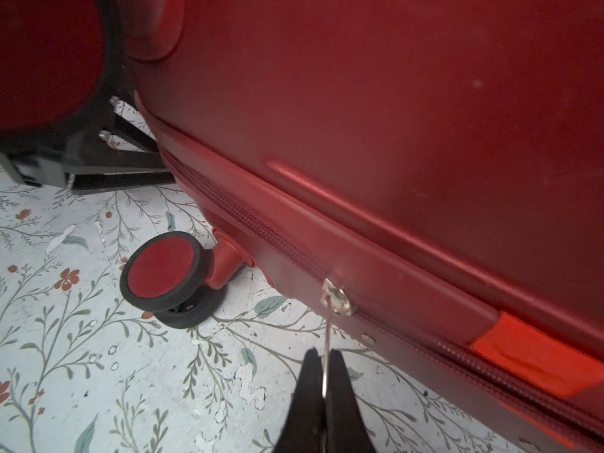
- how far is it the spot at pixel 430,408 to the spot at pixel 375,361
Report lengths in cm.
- 5 cm
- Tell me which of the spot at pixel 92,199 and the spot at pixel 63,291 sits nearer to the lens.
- The spot at pixel 63,291
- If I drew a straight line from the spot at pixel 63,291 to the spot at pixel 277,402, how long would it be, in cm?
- 20 cm
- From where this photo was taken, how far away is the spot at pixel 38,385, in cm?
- 20 cm
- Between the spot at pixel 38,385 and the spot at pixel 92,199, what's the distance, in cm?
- 17 cm
